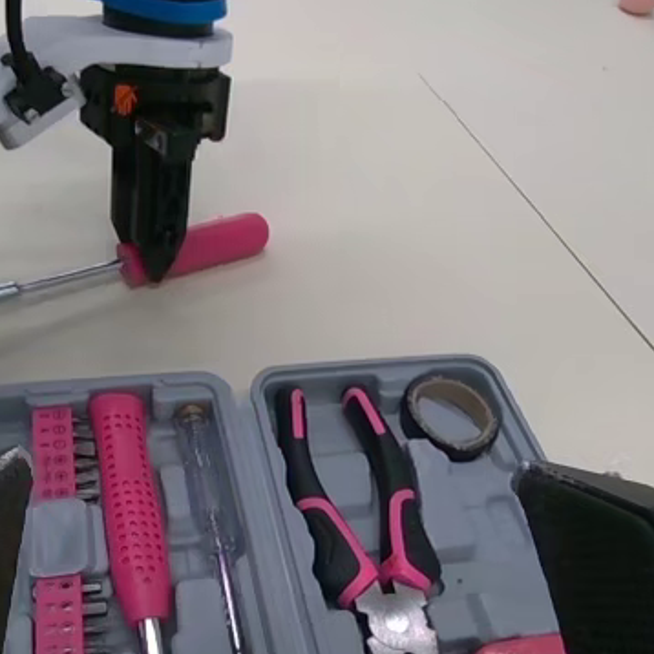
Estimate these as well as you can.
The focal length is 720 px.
Q: Would turning the camera to the right make the pink perforated handle drift toward the edge of the frame?
A) no
B) yes
A: B
Q: Were the photo reflected across its vertical midline, where would the pink perforated handle end up, right or left?
A) right
B) left
A: A
